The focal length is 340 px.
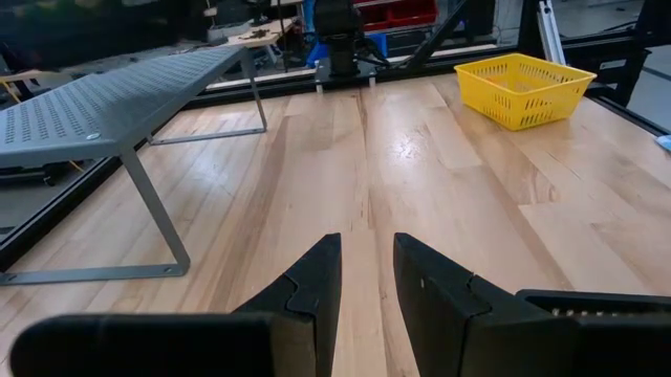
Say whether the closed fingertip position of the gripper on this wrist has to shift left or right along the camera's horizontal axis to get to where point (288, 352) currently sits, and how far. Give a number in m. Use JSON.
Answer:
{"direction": "left", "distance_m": 0.016}

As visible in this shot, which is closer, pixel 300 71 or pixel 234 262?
pixel 234 262

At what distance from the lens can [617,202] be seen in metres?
0.30

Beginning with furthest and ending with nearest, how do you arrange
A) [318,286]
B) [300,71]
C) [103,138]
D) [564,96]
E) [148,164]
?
[300,71] > [148,164] > [564,96] > [103,138] > [318,286]

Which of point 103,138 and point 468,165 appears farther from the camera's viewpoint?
point 468,165

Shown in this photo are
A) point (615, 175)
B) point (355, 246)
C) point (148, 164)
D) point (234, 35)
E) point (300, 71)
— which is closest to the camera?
point (355, 246)

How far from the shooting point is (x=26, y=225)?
15.50 inches

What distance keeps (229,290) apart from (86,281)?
0.505 feet

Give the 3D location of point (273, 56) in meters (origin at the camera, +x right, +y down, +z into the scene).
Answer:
(-0.433, -0.902, 2.250)

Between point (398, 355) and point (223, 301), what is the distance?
147mm

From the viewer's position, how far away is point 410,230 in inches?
12.39

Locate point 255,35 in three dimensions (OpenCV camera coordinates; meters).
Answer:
(-0.457, -0.864, 1.862)

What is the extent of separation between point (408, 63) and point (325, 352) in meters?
0.69

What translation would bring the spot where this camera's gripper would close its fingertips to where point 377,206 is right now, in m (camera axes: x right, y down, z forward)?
(0.031, -0.003, 0.243)

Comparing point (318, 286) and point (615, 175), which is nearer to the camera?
point (318, 286)

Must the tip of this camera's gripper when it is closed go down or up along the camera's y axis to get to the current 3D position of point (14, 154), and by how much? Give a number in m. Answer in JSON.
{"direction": "up", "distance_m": 0.046}

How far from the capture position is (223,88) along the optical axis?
761mm

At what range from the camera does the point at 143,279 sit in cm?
31.4

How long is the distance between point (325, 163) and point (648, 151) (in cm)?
36.1

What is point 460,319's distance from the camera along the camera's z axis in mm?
61

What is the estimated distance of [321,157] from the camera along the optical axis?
45.9 centimetres

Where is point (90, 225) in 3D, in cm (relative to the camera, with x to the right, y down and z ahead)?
(-29.7, 4.1, 40.4)

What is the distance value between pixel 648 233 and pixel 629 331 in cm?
32.5

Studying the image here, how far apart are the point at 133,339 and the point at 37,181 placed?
3.11m

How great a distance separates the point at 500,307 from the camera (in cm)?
6.1

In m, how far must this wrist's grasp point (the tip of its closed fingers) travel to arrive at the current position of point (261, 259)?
0.22

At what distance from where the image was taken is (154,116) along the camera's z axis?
0.919 ft
